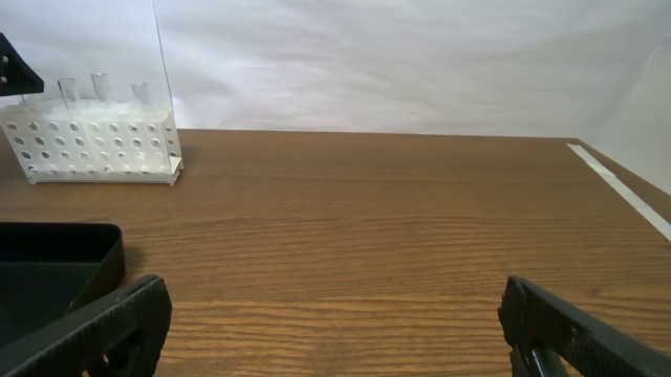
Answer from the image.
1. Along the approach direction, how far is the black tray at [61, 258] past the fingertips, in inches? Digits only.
5.7
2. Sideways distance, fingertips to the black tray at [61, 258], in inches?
left 10.5
